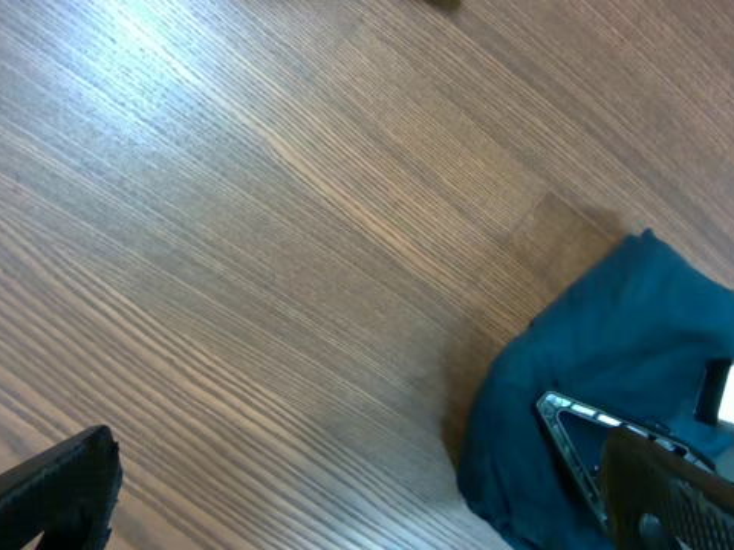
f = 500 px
**Is the cloth at pixel (618, 344) within a radius of 20cm around the gripper fingertips? Return a boolean.**
False

